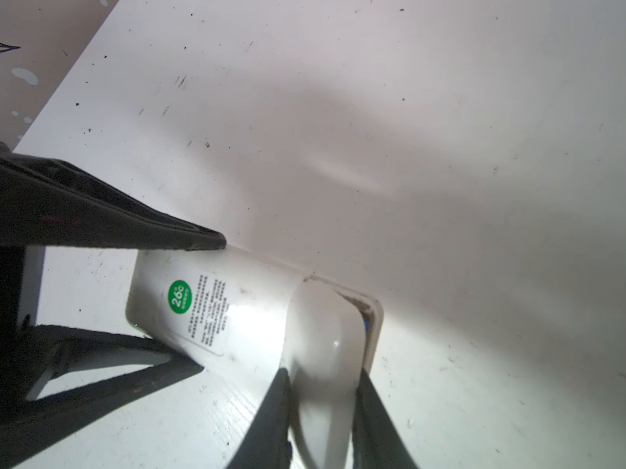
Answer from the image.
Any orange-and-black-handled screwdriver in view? No.
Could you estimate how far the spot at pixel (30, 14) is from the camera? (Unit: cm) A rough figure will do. 39 cm.
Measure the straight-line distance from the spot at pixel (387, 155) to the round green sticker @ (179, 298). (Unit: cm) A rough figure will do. 17 cm.
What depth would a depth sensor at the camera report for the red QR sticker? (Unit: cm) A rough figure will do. No red QR sticker in view, so I can't say.
